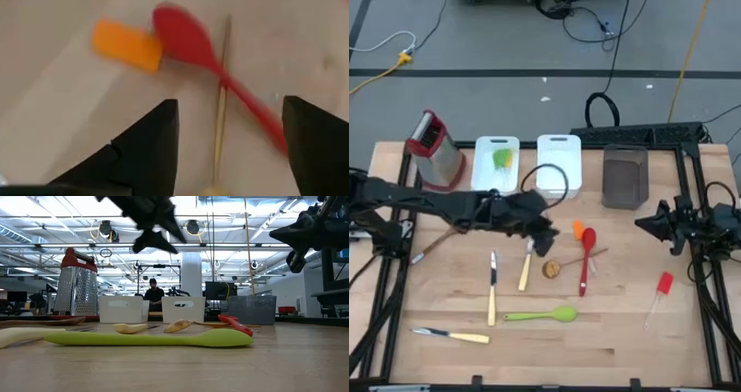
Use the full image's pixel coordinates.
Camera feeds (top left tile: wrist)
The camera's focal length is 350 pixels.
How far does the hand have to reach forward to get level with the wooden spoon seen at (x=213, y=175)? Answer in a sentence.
Depth-wise, along the approach, the wooden spoon seen at (x=213, y=175) lies in front of the fingers by 0.122 metres.
